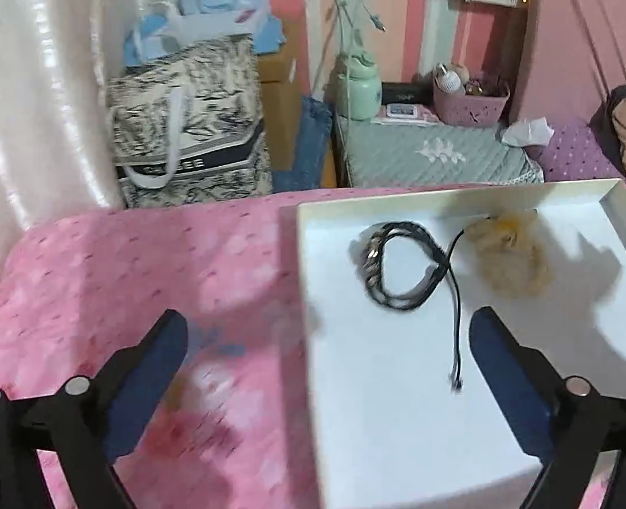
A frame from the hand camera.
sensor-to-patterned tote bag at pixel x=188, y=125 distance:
45.0 centimeters.
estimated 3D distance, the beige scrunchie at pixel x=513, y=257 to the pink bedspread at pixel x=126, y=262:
30.8 centimeters.
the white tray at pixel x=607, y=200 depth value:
26.7 centimeters.
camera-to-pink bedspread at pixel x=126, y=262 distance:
26.8 centimeters.
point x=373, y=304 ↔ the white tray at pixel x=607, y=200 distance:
27.3 centimeters.
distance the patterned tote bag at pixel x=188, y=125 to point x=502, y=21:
78.9 centimeters.
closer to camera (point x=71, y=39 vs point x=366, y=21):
Point x=71, y=39.
